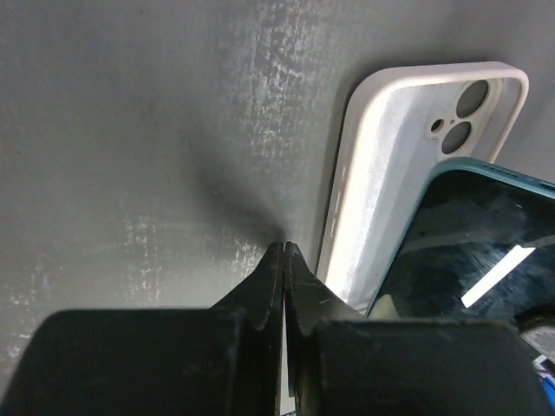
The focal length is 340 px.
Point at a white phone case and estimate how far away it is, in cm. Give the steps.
Pixel: (390, 147)
Edge pixels: (322, 241), (479, 62)
Size in the image = √((479 − 322)² + (241 − 62)²) = 238 px
True size ≈ 9.4 cm
Distance = focal length × true size ÷ size in the image = 340 × 9.4 ÷ 238 = 13.4 cm
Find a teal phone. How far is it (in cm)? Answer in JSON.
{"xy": [474, 257], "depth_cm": 12.6}
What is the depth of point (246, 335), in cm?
4.1
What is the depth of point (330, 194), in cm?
14.3
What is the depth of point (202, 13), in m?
0.08
